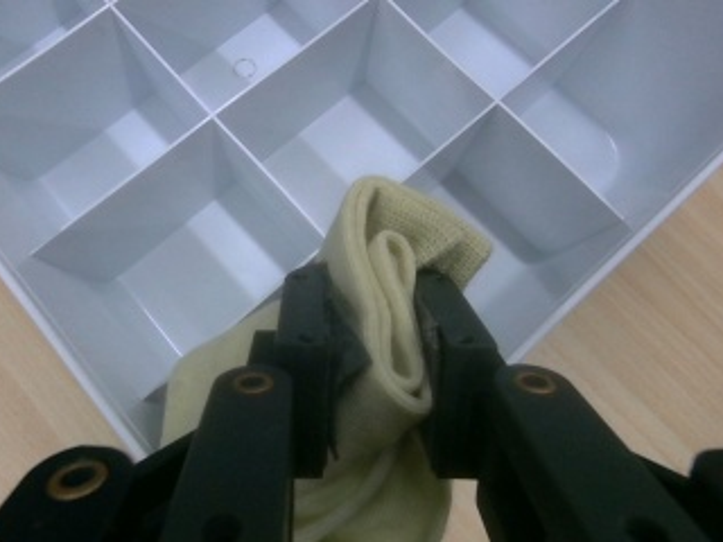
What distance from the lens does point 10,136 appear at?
0.18 metres

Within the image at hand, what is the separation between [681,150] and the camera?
209 millimetres

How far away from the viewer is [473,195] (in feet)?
0.74

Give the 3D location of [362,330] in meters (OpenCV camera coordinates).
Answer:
(0.000, 0.010, 0.084)

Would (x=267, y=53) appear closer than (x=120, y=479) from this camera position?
No

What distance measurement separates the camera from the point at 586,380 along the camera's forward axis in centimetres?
21.6

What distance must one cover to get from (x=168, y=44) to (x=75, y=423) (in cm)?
16.8

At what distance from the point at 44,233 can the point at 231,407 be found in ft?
0.55

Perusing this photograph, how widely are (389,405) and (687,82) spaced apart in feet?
0.63

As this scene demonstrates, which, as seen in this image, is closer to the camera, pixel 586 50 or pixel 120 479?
pixel 120 479

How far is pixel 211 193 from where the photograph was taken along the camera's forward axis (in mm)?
207

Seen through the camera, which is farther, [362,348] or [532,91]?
[532,91]

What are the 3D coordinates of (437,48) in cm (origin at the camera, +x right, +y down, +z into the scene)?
(2.7, -8.2, 18.3)

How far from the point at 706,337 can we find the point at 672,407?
3.5 cm

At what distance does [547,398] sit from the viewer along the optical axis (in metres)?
0.07

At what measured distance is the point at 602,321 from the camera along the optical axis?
22.2 centimetres

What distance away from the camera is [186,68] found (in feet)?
0.75

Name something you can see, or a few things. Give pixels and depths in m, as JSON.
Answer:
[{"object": "folded pale yellow cloth", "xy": [380, 339], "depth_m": 0.084}]
